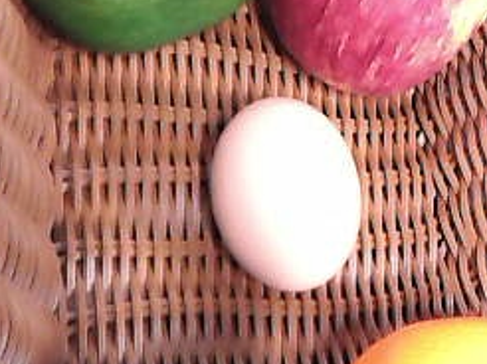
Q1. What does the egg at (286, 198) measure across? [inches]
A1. 1.7

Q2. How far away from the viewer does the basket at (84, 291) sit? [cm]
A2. 25.6

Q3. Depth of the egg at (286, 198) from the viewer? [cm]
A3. 25.4

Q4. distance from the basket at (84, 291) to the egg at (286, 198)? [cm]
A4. 6.3

